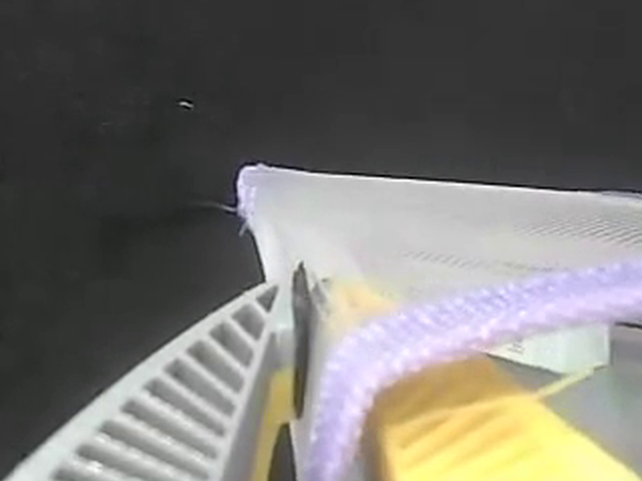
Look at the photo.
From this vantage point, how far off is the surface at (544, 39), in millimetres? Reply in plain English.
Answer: Looking through the camera, the surface at (544, 39) is about 302 millimetres away.
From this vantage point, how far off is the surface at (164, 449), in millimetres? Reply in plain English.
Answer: Looking through the camera, the surface at (164, 449) is about 103 millimetres away.
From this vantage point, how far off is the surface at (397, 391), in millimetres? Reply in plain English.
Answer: Looking through the camera, the surface at (397, 391) is about 112 millimetres away.
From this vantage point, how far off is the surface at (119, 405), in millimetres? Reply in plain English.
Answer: Looking through the camera, the surface at (119, 405) is about 109 millimetres away.
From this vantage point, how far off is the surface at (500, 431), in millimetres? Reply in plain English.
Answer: Looking through the camera, the surface at (500, 431) is about 102 millimetres away.
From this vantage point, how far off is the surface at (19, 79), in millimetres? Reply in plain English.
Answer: Looking through the camera, the surface at (19, 79) is about 280 millimetres away.
